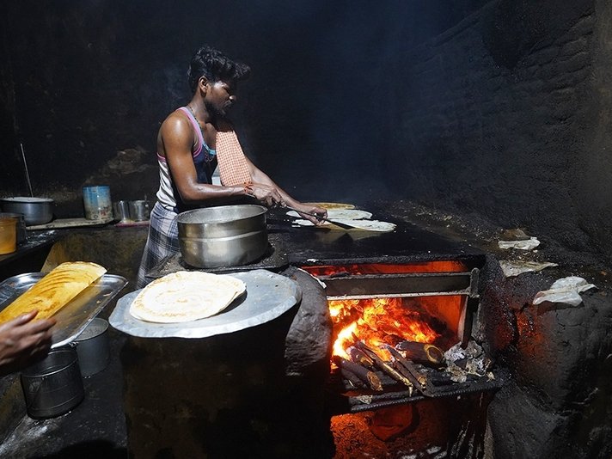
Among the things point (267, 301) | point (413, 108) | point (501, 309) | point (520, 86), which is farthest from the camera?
point (413, 108)

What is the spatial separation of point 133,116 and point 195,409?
5.33 metres

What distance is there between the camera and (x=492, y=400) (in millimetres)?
2554

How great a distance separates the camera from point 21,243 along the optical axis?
399 centimetres

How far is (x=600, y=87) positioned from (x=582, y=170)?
1.88 feet

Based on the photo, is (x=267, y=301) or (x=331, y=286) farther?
(x=331, y=286)

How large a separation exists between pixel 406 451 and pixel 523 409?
1.12m

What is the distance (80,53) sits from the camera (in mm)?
5650

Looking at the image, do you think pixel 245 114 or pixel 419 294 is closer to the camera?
pixel 419 294

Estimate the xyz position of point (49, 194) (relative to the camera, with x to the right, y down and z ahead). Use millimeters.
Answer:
(-3989, -543, 5736)

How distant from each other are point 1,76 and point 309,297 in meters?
5.84

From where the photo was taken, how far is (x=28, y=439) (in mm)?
2919

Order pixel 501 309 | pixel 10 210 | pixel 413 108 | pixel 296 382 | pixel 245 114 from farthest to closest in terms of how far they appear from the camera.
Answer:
pixel 245 114, pixel 413 108, pixel 10 210, pixel 501 309, pixel 296 382

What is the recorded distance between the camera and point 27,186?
5.56 meters

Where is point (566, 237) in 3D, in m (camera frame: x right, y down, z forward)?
(2.05, 0.06, 2.78)

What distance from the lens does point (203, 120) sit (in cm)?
305

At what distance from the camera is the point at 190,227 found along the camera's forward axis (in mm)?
1993

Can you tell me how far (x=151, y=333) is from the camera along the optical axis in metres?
1.30

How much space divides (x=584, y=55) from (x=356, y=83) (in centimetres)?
502

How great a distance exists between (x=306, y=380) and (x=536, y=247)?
212cm

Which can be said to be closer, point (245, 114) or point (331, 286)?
point (331, 286)

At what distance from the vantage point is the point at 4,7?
17.1 ft

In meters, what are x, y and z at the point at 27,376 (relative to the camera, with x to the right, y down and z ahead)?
(-2.33, 1.23, 3.08)
